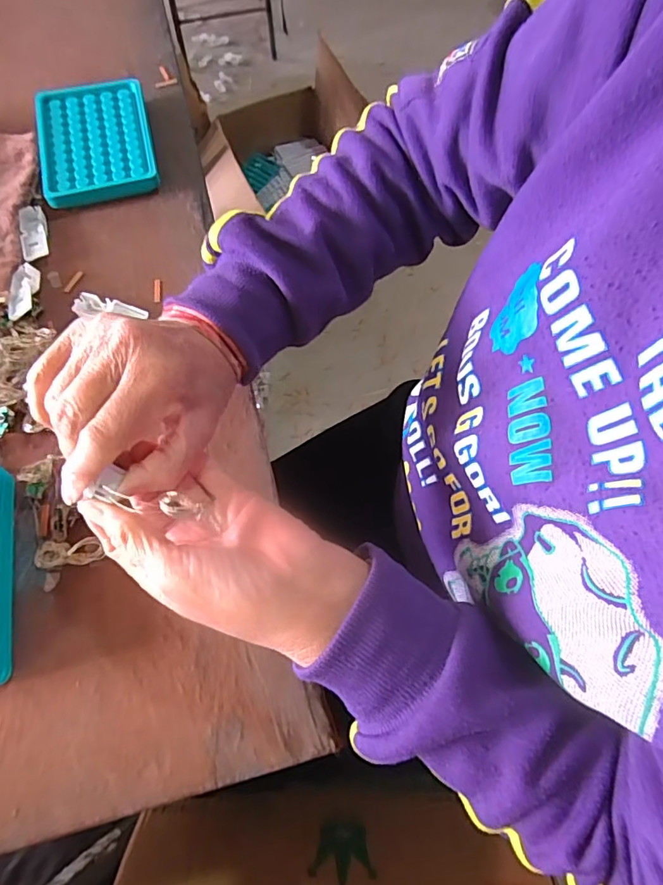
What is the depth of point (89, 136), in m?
0.443
